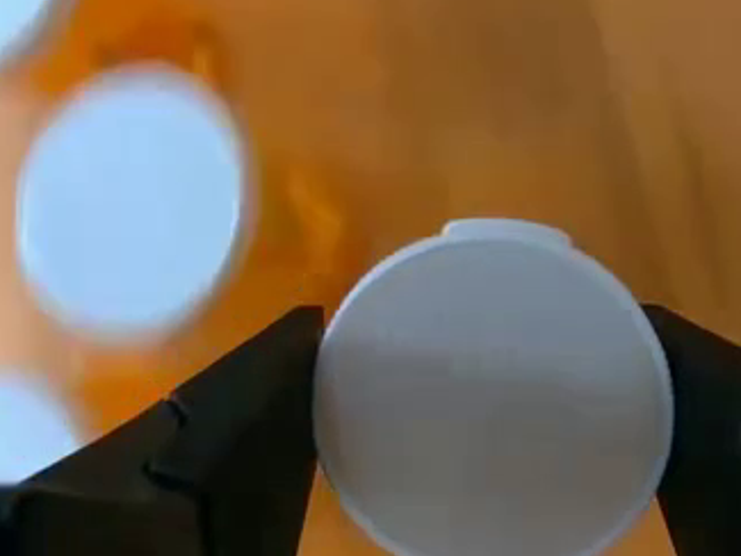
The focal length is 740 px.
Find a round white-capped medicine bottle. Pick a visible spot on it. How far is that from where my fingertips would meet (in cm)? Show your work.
Where the fingertips would meet: pixel (486, 345), depth ~ 11.0 cm
Round white-capped medicine bottle: pixel (493, 399), depth ~ 8.7 cm
Forward = object depth - fingertip depth = 8.7 - 11.0 = -2.3 cm
Right of the fingertips ~ -0.1 cm
Down from the fingertips ~ 0.3 cm
Distance = sqrt(forward**2 + right**2 + down**2) = sqrt((-2.3)**2 + (-0.1)**2 + 0.3**2) = 2.3 cm
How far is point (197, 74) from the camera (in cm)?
20.9
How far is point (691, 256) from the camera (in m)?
0.170
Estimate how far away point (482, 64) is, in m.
0.189
